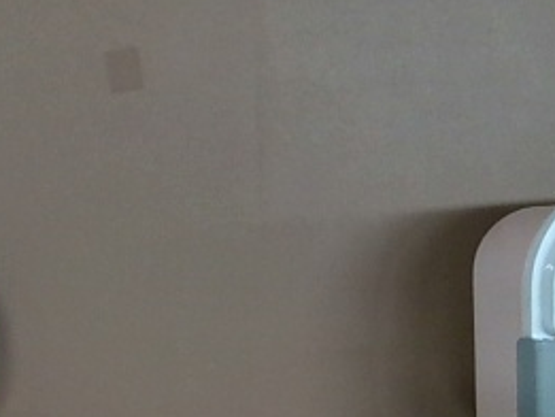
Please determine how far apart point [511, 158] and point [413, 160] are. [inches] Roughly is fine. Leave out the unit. 3
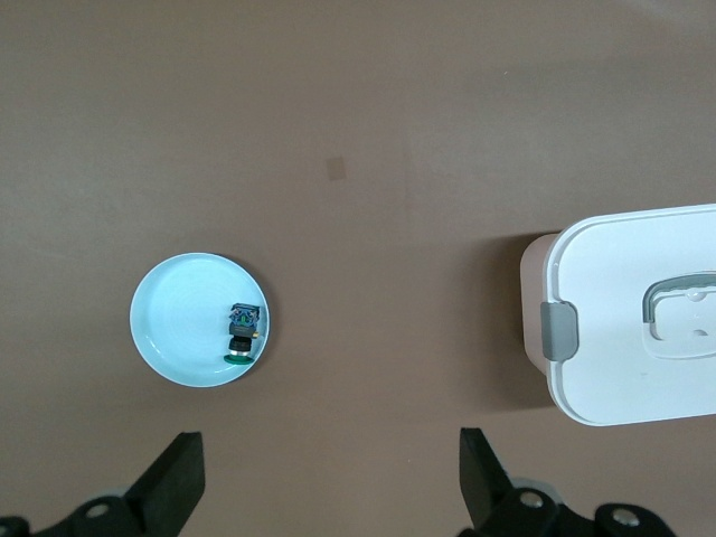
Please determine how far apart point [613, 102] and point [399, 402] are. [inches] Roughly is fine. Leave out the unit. 20
